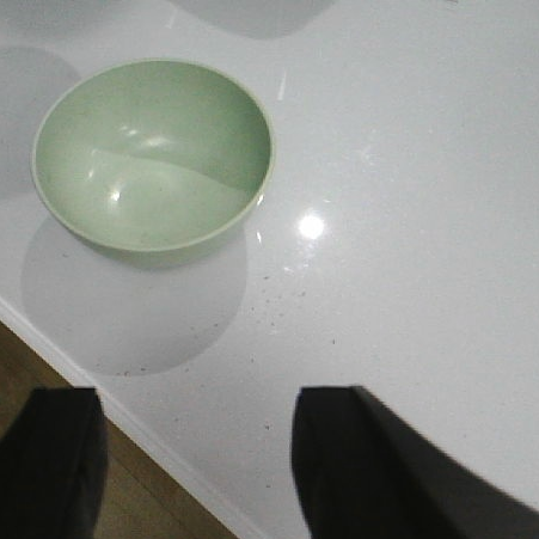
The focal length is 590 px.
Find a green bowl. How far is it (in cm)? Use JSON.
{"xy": [153, 152], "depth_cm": 37.0}
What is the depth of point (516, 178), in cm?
37.3
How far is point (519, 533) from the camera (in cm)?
6.9
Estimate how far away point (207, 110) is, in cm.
35.6
